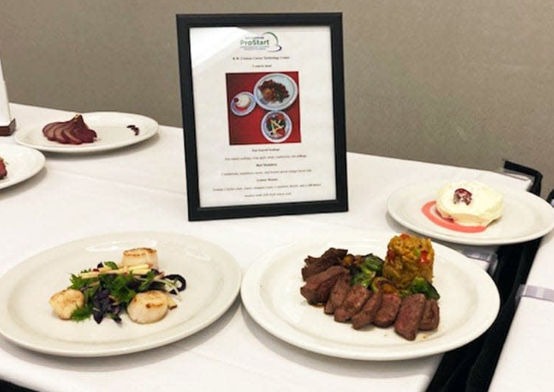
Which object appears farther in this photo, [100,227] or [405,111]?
[405,111]

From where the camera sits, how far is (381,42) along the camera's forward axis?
2709 millimetres

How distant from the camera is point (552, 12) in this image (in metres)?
2.37

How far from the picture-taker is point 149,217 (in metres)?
1.25

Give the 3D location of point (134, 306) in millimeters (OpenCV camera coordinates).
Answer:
(-194, 150, 875)

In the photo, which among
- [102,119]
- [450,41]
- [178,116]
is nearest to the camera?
[102,119]

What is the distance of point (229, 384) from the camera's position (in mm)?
765

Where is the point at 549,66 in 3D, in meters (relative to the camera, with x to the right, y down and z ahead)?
(1.02, -0.49, 2.44)

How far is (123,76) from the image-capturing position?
3399 millimetres

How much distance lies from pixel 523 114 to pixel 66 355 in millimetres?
2196

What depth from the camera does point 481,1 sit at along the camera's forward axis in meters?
2.48

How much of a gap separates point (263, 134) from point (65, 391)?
62 cm

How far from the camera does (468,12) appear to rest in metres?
2.52

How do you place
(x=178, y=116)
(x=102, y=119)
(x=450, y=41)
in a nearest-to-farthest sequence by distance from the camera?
(x=102, y=119) → (x=450, y=41) → (x=178, y=116)

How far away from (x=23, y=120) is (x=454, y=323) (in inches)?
57.3

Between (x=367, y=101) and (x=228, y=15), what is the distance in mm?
1713

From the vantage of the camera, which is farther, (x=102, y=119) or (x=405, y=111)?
(x=405, y=111)

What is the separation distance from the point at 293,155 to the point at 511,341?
0.56 metres

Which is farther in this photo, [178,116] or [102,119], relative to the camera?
[178,116]

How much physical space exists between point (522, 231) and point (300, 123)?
446 millimetres

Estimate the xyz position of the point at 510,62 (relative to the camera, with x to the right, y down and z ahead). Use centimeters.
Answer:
(90, -51, 250)

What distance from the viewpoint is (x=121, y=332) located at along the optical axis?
33.7 inches

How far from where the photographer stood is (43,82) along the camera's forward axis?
3647 millimetres
